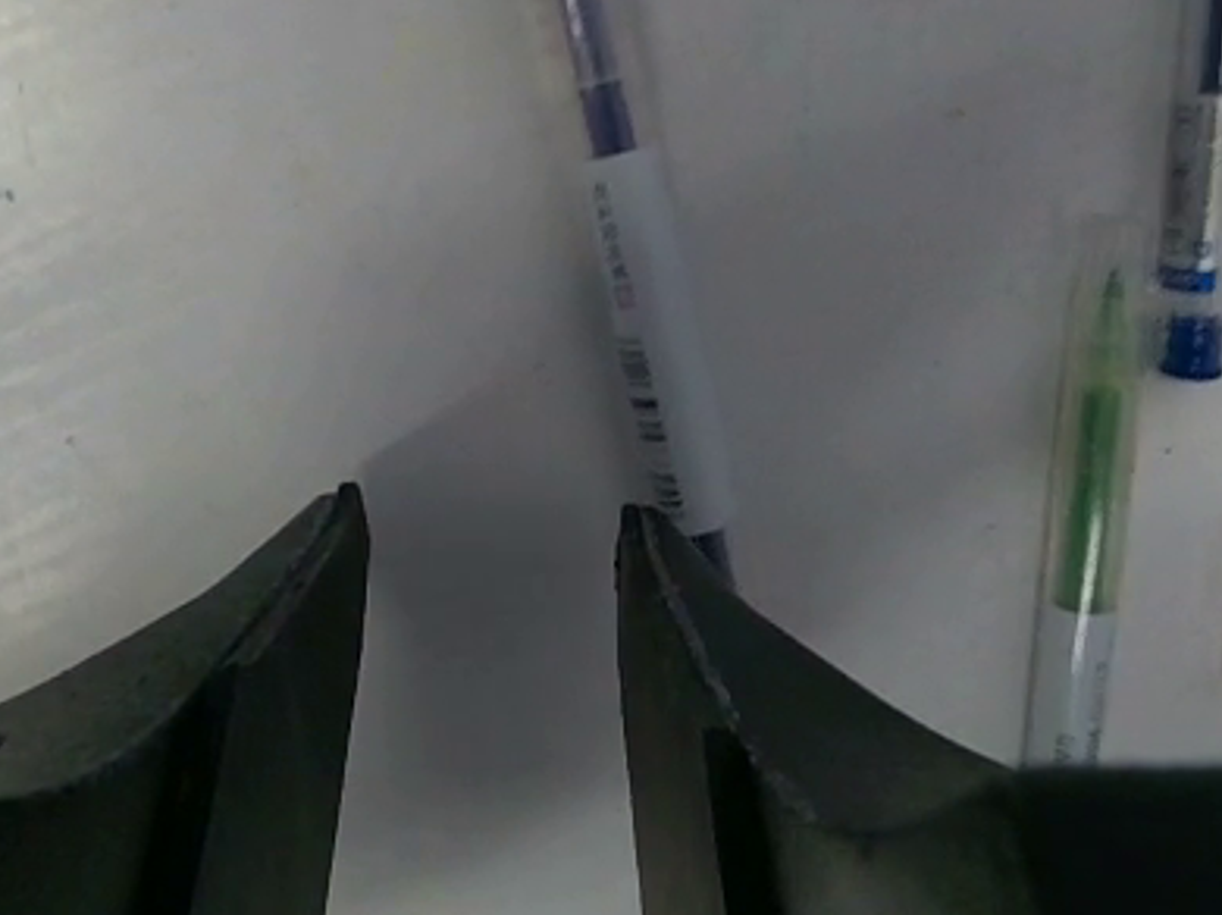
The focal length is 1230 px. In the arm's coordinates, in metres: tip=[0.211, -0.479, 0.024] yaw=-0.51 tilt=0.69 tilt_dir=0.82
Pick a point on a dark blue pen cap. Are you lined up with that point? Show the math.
Dark blue pen cap: pixel (1195, 339)
Spot straight below the gripper: (482, 503)
Error right in the picture ≈ 0.093 m
Error up in the picture ≈ 0.020 m
Picture right, in the arm's axes = (cos(yaw), sin(yaw)) = (cos(-0.51), sin(-0.51)) = (0.873, -0.488)
Picture up, in the arm's axes = (-sin(yaw), cos(yaw)) = (0.488, 0.873)
Move = error right × picture right + error up × picture up = 0.093 × (0.873, -0.488) + 0.020 × (0.488, 0.873) = (0.091, -0.028) m
Goal = tip + move = (0.211, -0.479) + (0.091, -0.028) = (0.302, -0.507) m
Distance to move = √(0.091² + (-0.028)²) = 0.095 m
Lined up (within 0.02 m)? 0.095 ≥ 0.02, so no
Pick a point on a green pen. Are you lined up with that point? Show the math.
Green pen: pixel (1104, 308)
Spot straight below the gripper: (482, 503)
Error right in the picture ≈ 0.083 m
Error up in the picture ≈ 0.024 m
Picture right, in the arm's axes = (cos(yaw), sin(yaw)) = (cos(-0.51), sin(-0.51)) = (0.873, -0.488)
Picture up, in the arm's axes = (-sin(yaw), cos(yaw)) = (0.488, 0.873)
Move = error right × picture right + error up × picture up = 0.083 × (0.873, -0.488) + 0.024 × (0.488, 0.873) = (0.084, -0.020) m
Goal = tip + move = (0.211, -0.479) + (0.084, -0.020) = (0.295, -0.499) m
Distance to move = √(0.084² + (-0.020)²) = 0.086 m
Lined up (within 0.02 m)? 0.086 ≥ 0.02, so no
